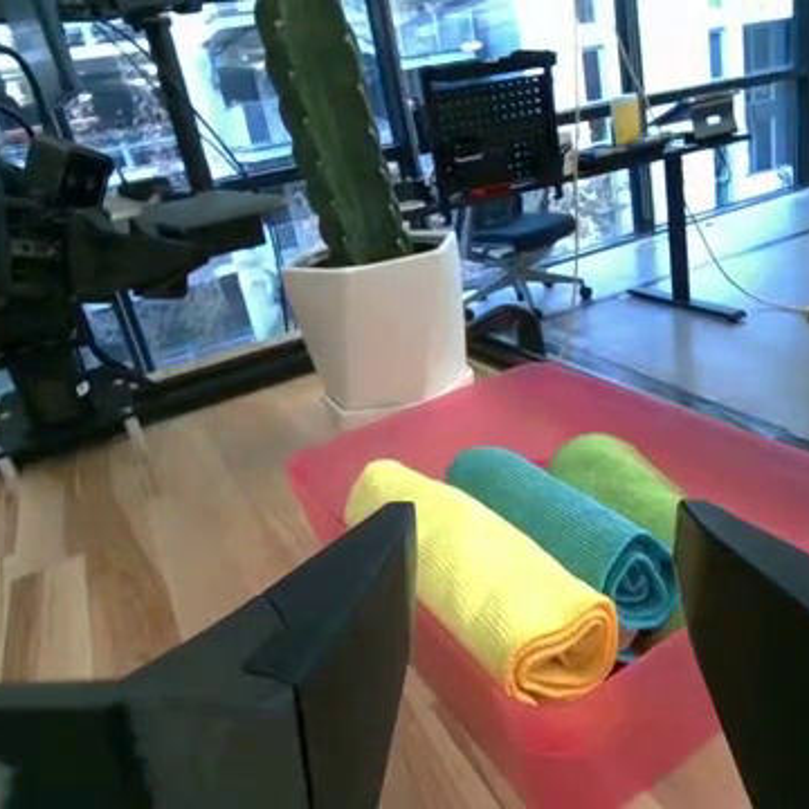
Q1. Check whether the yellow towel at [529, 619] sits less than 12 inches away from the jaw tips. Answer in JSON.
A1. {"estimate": true}

